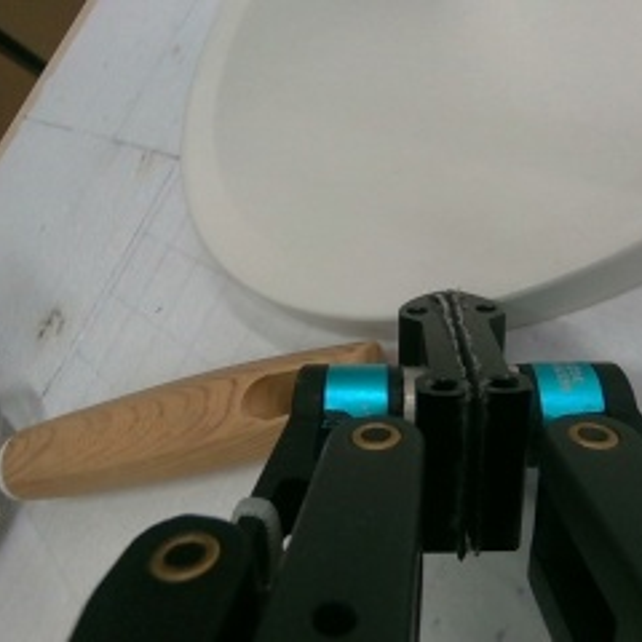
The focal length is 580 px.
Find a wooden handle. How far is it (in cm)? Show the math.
Position in the image: (201, 423)
Endpoints: (181, 382), (203, 470)
Span in the image = sqrt((203 - 181)^2 + (470 - 382)^2) = 91 px
Physical span: about 2.1 cm
Distance from the camera = focal length * physical span / span in the image = 580 * 2.1 / 91 = 13.4 cm
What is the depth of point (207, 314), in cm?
16.8
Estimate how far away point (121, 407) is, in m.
0.143
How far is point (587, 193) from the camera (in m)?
0.100
